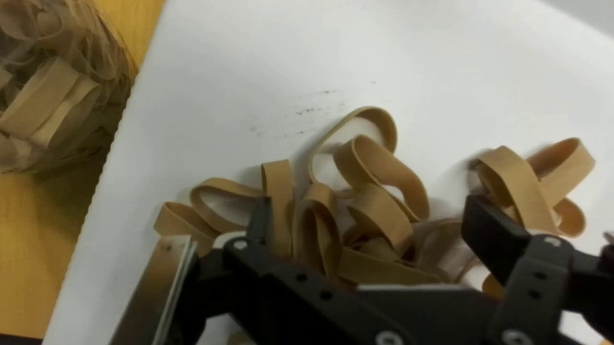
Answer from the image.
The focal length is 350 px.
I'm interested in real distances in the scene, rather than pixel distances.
As the crow flies, the point at x=464, y=270 to the point at x=538, y=91 is 93 mm.
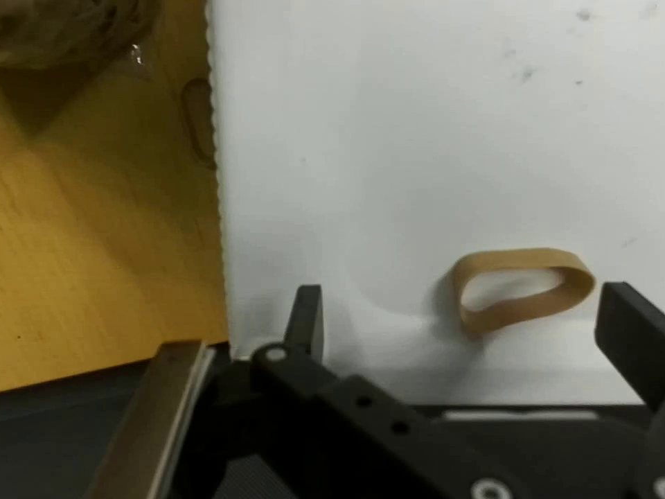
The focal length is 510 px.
As the crow flies, the point at x=577, y=248 to the point at x=393, y=204 is 73 mm.
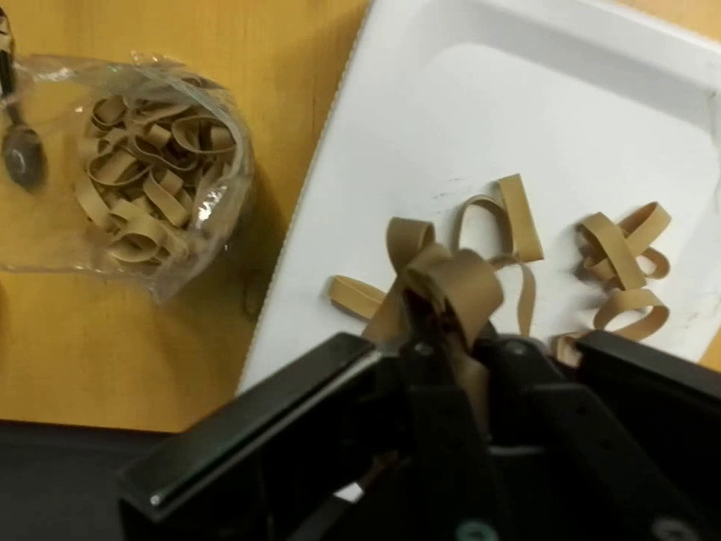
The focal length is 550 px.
As the crow flies, the point at x=212, y=193 to the point at x=486, y=326 is 173 mm.
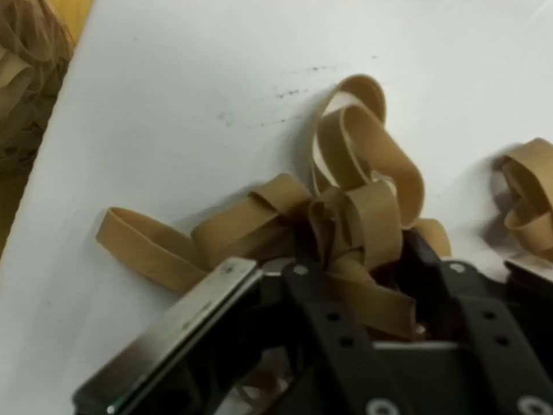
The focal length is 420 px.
As the crow flies, the point at x=190, y=96 to the point at x=62, y=272 is 94 mm.
